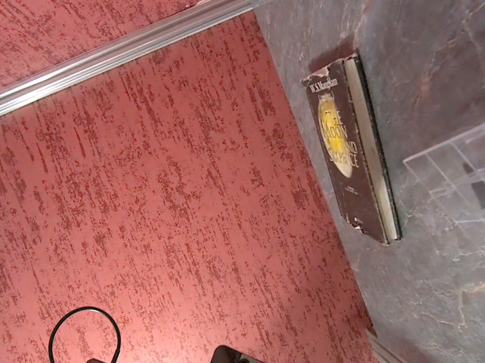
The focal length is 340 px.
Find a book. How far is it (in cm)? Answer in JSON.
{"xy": [341, 111], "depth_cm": 40.8}
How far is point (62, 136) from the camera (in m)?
0.72
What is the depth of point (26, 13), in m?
0.54
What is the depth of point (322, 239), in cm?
73.4
